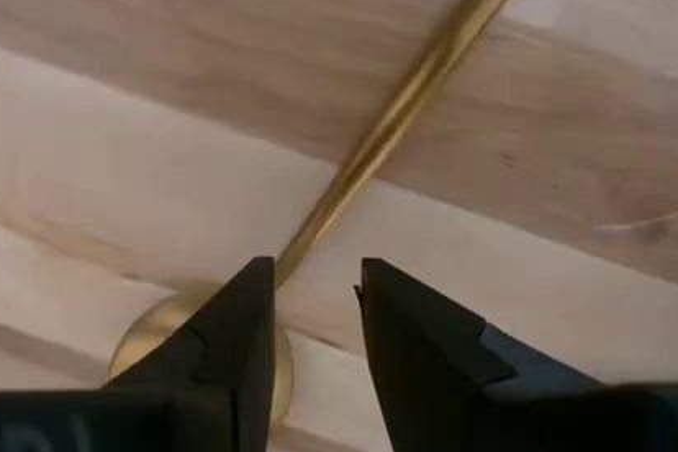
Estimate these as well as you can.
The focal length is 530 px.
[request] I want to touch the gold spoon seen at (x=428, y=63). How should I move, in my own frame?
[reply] Right 24 millimeters, up 39 millimeters and forward 24 millimeters.
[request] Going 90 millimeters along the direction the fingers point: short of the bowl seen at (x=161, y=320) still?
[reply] No.
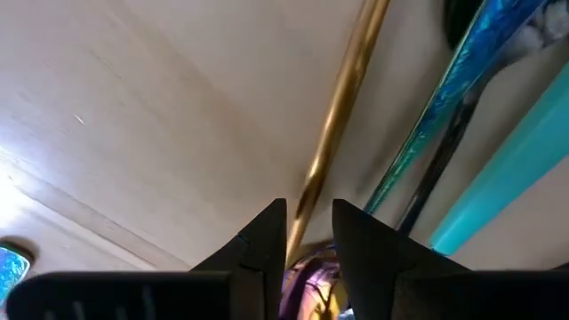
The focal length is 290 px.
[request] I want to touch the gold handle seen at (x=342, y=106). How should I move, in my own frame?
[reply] Right 9 millimeters, up 40 millimeters and forward 0 millimeters.
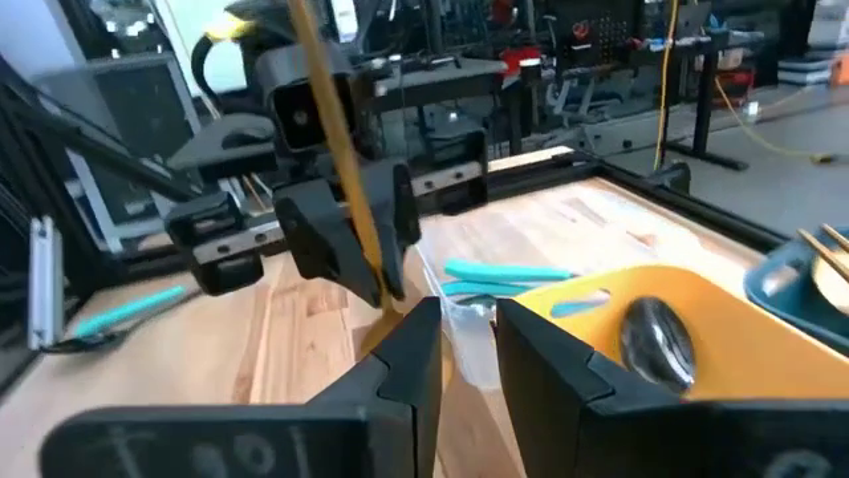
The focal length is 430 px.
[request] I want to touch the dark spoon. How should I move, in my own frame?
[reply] Right 132 millimeters, down 99 millimeters and forward 137 millimeters.
